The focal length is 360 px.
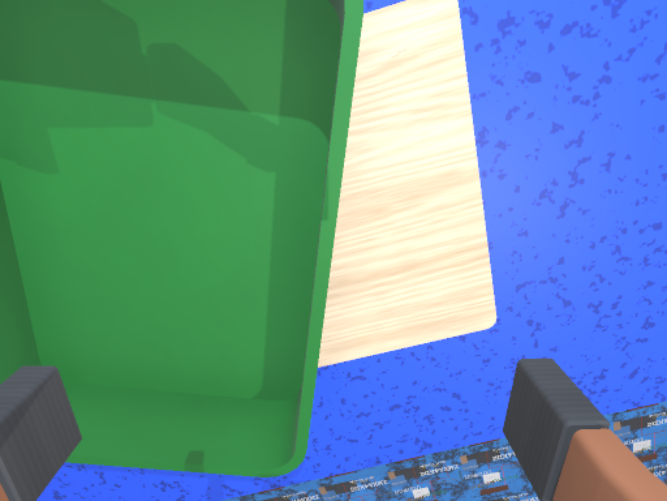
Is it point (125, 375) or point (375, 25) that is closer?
point (375, 25)

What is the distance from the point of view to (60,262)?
0.262 metres

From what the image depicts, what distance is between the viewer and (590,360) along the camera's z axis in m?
0.303

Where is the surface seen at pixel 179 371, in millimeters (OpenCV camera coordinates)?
(-127, 99, 299)

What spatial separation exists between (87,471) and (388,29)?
1.486 ft

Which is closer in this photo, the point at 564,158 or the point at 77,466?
the point at 564,158

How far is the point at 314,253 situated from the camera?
261 mm

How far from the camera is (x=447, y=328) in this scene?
28.9 centimetres

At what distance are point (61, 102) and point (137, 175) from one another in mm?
58

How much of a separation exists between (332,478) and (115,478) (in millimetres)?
1202

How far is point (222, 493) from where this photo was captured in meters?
0.360

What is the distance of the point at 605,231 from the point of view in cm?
26.1

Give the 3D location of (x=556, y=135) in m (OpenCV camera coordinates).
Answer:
(0.145, -0.075, 0.236)

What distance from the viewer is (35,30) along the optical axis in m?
0.209

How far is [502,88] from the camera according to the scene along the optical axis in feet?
0.738

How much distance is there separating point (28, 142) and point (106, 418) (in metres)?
0.202

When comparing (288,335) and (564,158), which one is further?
(288,335)

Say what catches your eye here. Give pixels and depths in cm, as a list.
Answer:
- bin (173, 218): 25.1 cm
